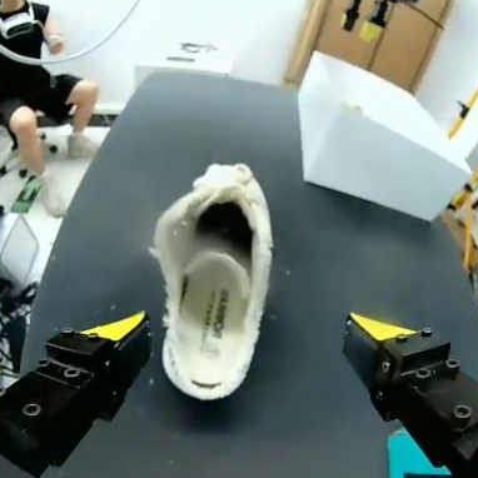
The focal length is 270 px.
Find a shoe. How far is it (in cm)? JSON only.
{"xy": [210, 293], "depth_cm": 24.3}
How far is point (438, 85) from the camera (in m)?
1.259
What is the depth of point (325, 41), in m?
1.102
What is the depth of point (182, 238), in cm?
22.1
